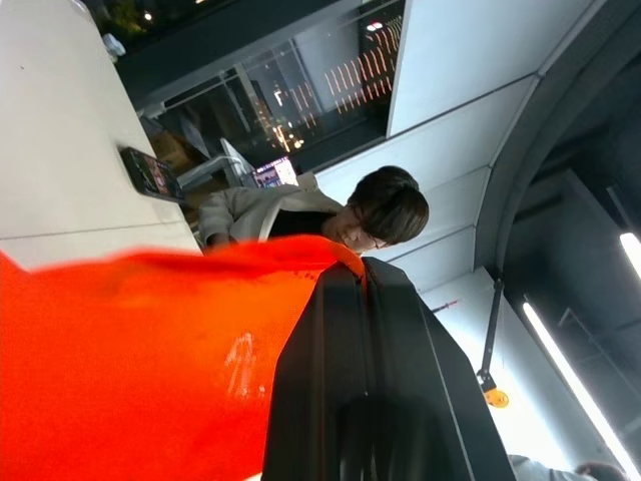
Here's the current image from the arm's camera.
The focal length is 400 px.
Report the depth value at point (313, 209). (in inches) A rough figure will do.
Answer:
Point (313, 209) sits about 37 in away.
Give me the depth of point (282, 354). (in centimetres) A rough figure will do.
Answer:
The camera is 7 cm from point (282, 354).
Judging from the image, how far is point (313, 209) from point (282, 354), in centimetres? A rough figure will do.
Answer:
Around 87 cm.
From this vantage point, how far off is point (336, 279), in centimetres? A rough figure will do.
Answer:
I'd estimate 8 cm.
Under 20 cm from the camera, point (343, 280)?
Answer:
yep
